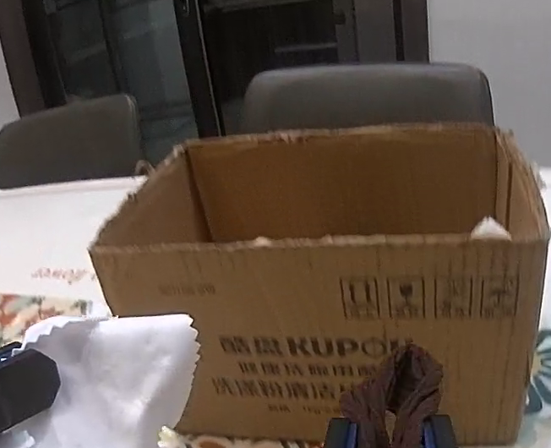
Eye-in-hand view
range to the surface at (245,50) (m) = 3.55
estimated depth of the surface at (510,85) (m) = 1.30
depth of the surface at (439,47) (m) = 1.32
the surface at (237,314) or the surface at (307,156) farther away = surface at (307,156)
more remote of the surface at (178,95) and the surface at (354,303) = surface at (178,95)
